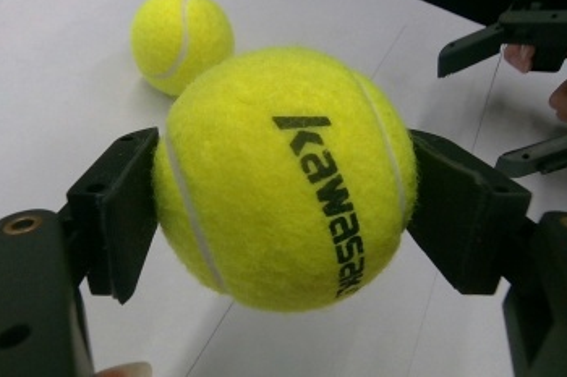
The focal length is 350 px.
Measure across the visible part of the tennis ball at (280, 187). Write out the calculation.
Real size: about 5.3 cm
Edge pixels: (241, 303), (326, 57)
Size in pixels = sqrt((326 - 241)^2 + (303 - 57)^2) = 260 px
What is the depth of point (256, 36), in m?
0.301
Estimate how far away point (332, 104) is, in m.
0.062
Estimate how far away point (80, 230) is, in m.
0.072
